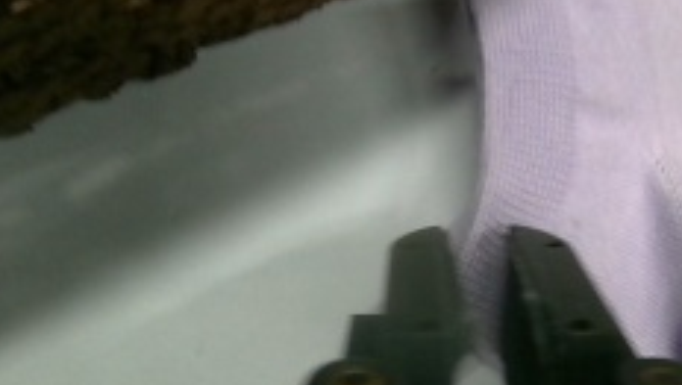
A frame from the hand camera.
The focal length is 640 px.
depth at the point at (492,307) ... 9.1 cm
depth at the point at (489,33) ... 10.8 cm
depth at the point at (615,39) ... 10.9 cm
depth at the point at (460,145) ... 12.7 cm
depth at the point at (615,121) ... 10.5 cm
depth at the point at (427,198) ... 12.1 cm
